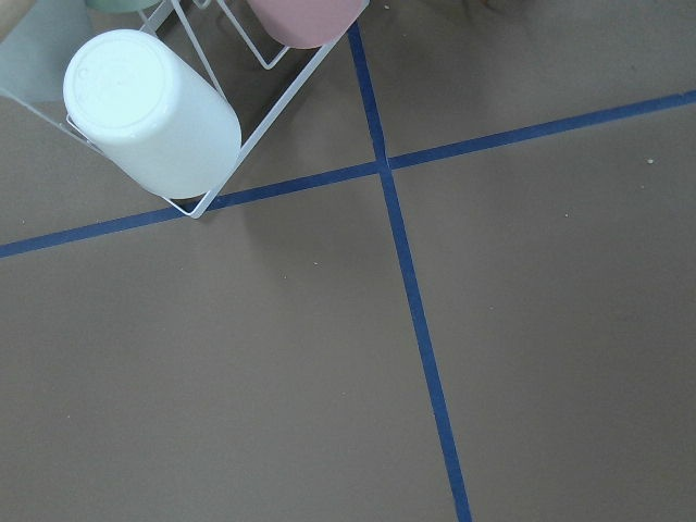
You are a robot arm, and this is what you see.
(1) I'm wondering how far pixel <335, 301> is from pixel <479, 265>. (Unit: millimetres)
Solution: About 112 mm, straight-line.
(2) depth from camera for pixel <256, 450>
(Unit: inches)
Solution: Roughly 15 in.
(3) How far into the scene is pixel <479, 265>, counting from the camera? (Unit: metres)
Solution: Maybe 0.38 m.
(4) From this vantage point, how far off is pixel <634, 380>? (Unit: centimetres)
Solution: Looks like 37 cm.
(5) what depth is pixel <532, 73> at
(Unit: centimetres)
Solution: Approximately 39 cm.
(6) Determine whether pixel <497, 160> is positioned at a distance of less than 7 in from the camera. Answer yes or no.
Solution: No.
